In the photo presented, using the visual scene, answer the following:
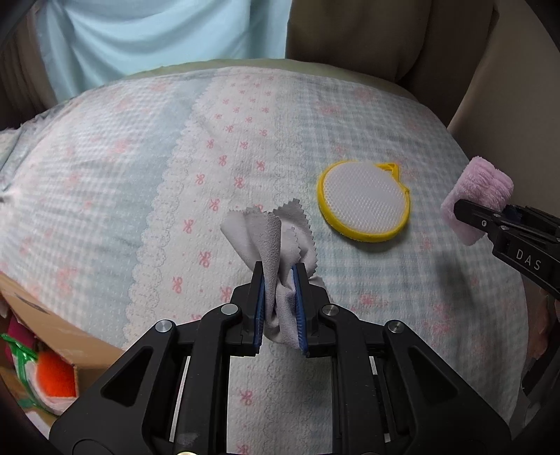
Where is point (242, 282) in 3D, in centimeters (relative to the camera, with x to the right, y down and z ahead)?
(-3.4, 6.2, 18.5)

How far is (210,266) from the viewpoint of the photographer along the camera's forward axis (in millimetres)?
191

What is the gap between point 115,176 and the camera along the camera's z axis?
23.7cm

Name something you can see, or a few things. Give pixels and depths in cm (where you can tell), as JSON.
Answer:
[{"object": "grey cloth", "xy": [269, 238], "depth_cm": 11.1}, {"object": "bed cover", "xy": [175, 157], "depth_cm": 25.7}, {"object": "cardboard box", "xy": [45, 332]}]

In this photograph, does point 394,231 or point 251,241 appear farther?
point 394,231

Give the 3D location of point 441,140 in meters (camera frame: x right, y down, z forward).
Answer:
(0.325, -0.149, 0.327)

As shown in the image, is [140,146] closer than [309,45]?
Yes

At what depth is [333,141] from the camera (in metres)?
0.29

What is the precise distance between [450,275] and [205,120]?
399 mm

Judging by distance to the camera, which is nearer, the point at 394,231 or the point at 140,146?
the point at 394,231

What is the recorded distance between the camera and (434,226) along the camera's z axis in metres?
0.22

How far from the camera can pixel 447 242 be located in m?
0.21

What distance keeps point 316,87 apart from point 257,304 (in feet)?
1.37

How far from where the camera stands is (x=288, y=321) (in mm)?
98

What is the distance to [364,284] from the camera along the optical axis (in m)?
0.19

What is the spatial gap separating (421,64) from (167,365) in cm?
75.1

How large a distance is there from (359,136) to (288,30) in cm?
43.9

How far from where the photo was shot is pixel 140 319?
0.16 m
